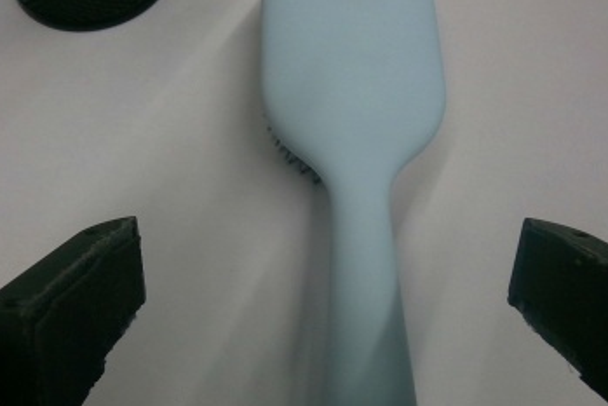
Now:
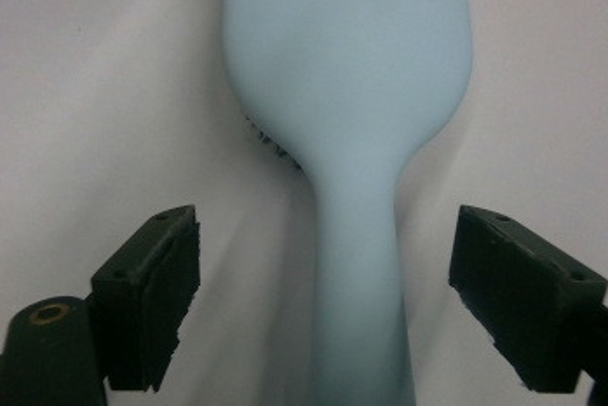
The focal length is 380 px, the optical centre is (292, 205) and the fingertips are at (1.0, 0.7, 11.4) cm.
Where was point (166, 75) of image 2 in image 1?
[212, 110]
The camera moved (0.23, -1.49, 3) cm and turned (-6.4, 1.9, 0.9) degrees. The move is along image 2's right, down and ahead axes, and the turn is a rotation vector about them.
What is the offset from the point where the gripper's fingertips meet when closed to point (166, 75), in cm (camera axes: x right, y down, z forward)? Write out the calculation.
Match in image 1: (212, 110)
Lens distortion: small
Corrected for the turn = (212, 110) rotated by (6.4, -1.9, -0.9) degrees = (194, 64)
Parallax in x = 194 - 166 = 28 px
Pixels from centre = 194 - 292 = -98 px
Depth = (focal length · move right - pixels from centre · move ahead) / parallax = (380 · 0.23 - (-98) · 3) / 28 = (87.4 - (-294)) / 28 = 381.4 / 28 = 13.6 cm
Right of the camera = (x - centre x) · depth / focal length = (166 - 292) · 13.6 / 380 = -4.5 cm
Down from the camera = (y - centre y) · depth / focal length = (75 - 205) · 13.6 / 380 = -4.7 cm
Offset = (right, down, depth) - fingertips = (-4.5, -4.7, 13.6) - (1.0, 0.7, 11.4) = (-5.5, -5.4, 2.2) cm
Is that point where the fingertips would close? no
